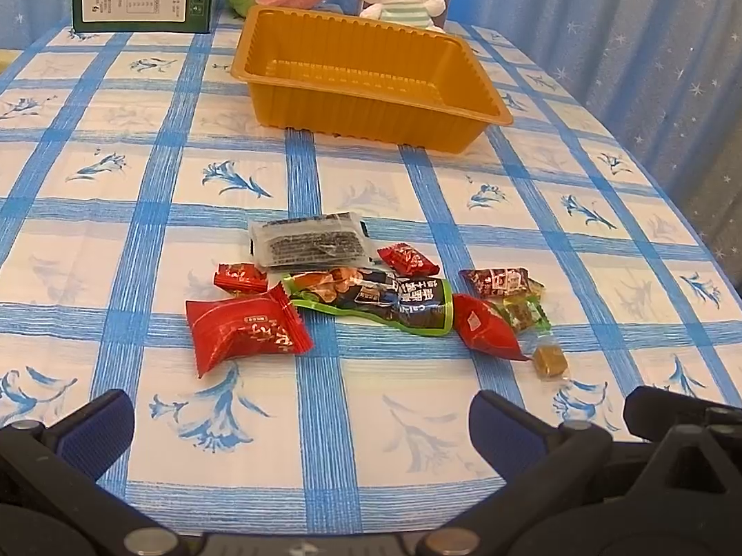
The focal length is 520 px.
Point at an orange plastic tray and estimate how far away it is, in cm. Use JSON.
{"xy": [352, 56], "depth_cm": 60.2}
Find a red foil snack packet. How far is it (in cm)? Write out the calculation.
Position in the image: (264, 323)
Endpoints: (192, 339), (300, 318)
Span in pixels = sqrt((300 - 192)**2 + (339 - 318)**2) = 110 px
Real span ~ 6.5 cm
Distance from the camera = focal length * real span / span in pixels = 520 * 6.5 / 110 = 30.7 cm
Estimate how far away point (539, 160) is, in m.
0.535
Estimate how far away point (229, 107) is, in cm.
52.0
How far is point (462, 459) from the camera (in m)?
0.272
